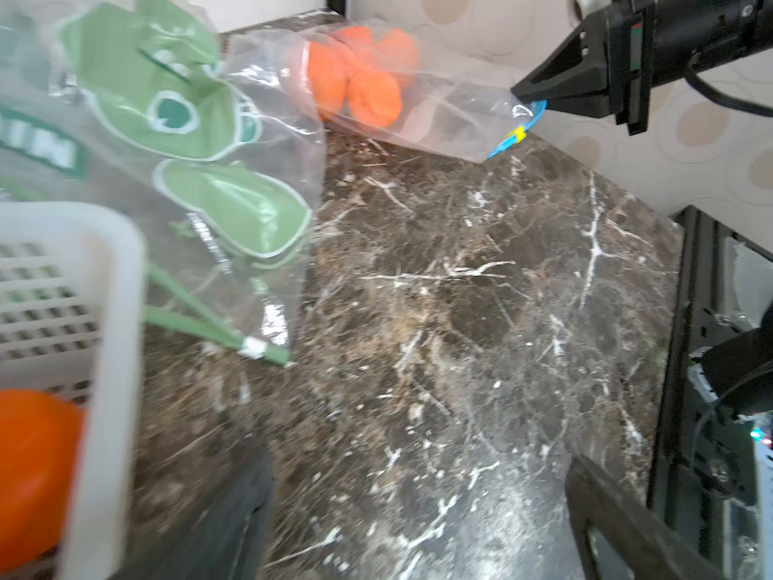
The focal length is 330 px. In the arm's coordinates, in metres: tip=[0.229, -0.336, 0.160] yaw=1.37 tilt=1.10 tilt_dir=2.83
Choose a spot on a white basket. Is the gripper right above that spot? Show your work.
White basket: pixel (50, 258)
Spot straight below the gripper: (368, 508)
Offset right in the picture ≈ -0.180 m
Offset up in the picture ≈ 0.096 m
Picture right, in the arm's axes = (cos(yaw), sin(yaw)) = (cos(1.37), sin(1.37)) = (0.199, 0.980)
Picture up, in the arm's axes = (-sin(yaw), cos(yaw)) = (-0.980, 0.199)
Move = offset right · picture right + offset up · picture up = -0.180 · (0.199, 0.980) + 0.096 · (-0.980, 0.199) = (-0.130, -0.157) m
Target = tip + move = (0.229, -0.336) + (-0.130, -0.157) = (0.099, -0.493) m
Distance to move = √((-0.130)² + (-0.157)²) = 0.204 m
Lined up (within 0.02 m)? 0.204 ≥ 0.02, so no
